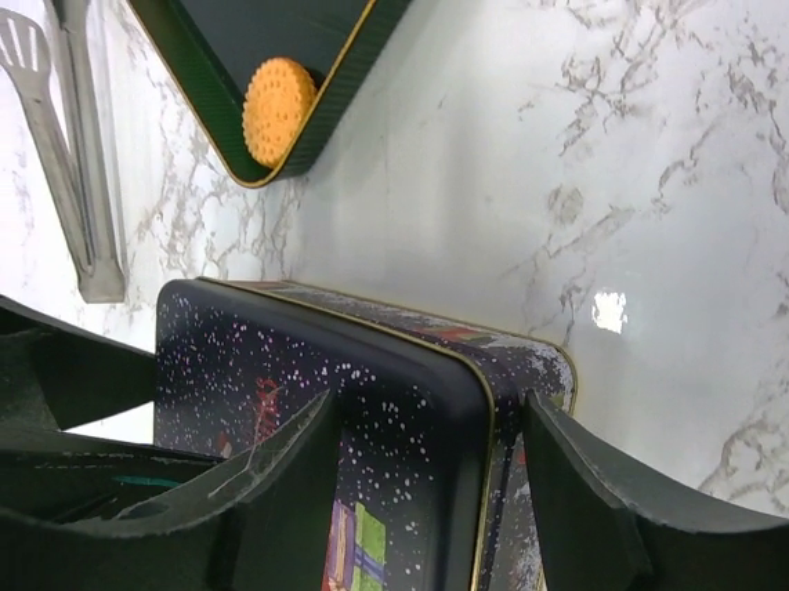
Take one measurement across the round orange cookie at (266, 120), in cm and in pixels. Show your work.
Physical size ≈ 4.8 cm
Endpoints: (250, 154), (296, 62)
Size in the image = √((296 - 250)² + (154 - 62)²) = 103 px
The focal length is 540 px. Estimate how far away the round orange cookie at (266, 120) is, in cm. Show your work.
Depth = focal length · physical size / size in the image = 540 · 4.8 / 103 = 25.2 cm
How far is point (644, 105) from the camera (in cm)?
16.2
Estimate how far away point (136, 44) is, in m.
0.36
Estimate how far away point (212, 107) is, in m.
0.28
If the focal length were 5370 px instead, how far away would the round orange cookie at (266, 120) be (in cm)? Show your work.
Depth = focal length · physical size / size in the image = 5370 · 4.8 / 103 = 250.3 cm
